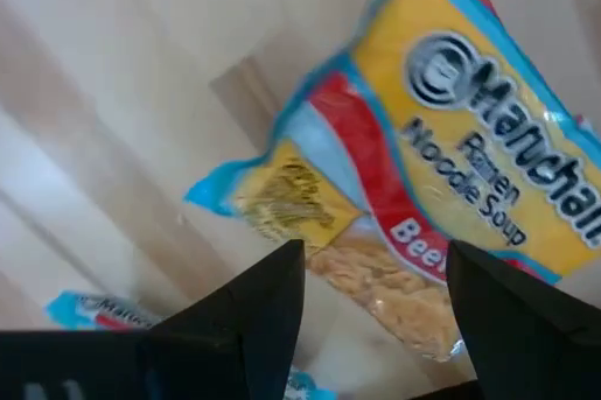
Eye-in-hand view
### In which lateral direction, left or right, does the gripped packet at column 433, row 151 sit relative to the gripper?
Right

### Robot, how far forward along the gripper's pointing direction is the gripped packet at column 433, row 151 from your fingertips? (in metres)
0.025 meters

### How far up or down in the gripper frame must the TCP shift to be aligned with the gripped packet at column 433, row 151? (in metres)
0.025 meters up

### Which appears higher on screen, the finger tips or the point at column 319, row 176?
The point at column 319, row 176

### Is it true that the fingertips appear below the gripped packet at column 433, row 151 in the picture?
Yes

